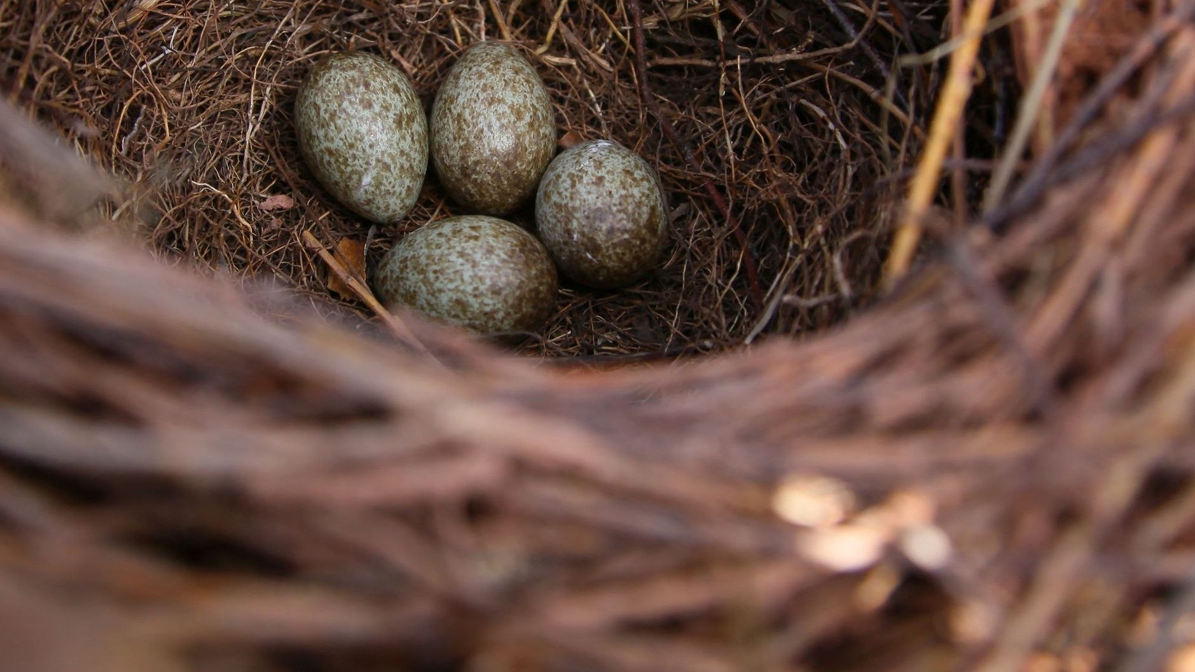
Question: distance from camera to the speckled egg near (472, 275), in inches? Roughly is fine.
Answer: ~11 inches

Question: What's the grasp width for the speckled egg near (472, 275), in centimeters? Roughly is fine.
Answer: ~2 centimeters

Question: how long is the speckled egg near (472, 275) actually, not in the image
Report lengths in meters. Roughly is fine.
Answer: ~0.03 meters

